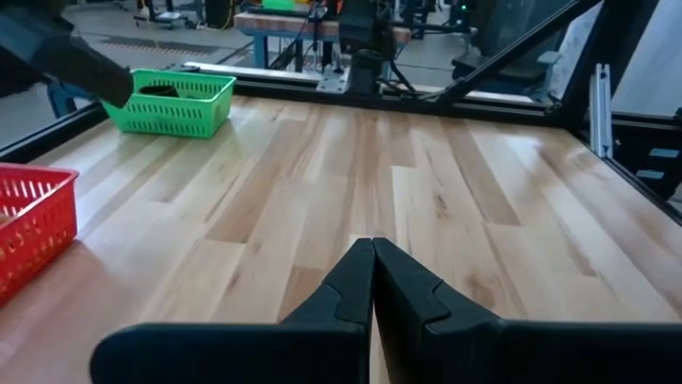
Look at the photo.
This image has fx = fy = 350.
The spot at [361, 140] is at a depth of 50.0 centimetres.
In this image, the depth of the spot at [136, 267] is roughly 26.8 centimetres.
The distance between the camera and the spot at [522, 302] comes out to 26.8 centimetres.
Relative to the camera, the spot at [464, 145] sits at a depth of 51.2 centimetres.
